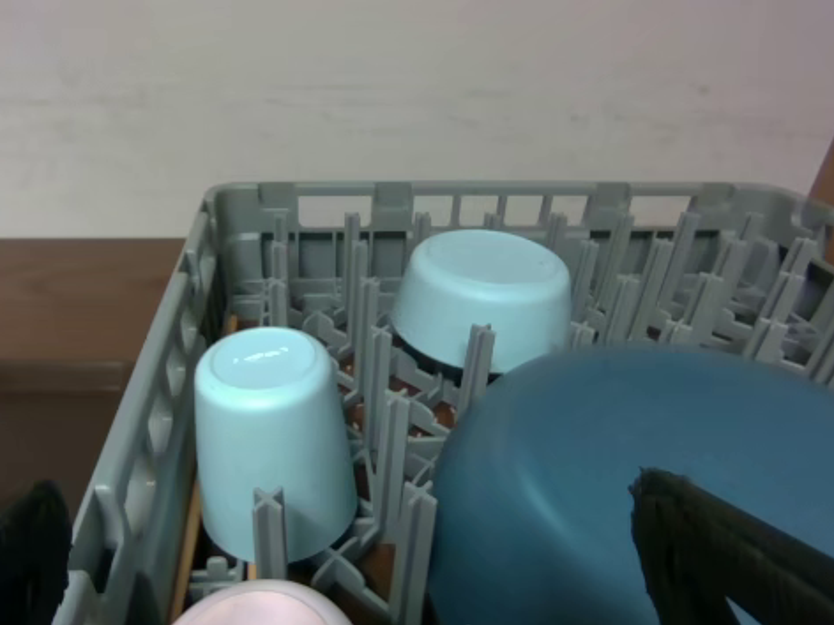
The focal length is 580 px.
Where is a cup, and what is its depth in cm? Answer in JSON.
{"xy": [271, 435], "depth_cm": 22.2}
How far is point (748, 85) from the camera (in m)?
0.56
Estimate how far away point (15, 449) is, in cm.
33.6
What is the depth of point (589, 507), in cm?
18.7
